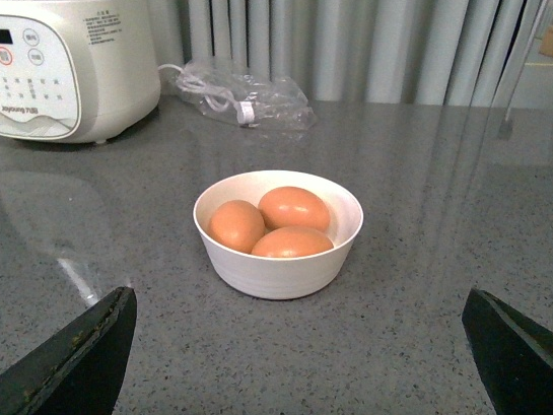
The z-distance from the camera to the spot at pixel (501, 280) is 299 mm.
The spot at pixel (546, 198) appears at a camera distance of 409 mm.
Of the spot at pixel (282, 152) and the spot at pixel (485, 256), the one farther from the camera is the spot at pixel (282, 152).
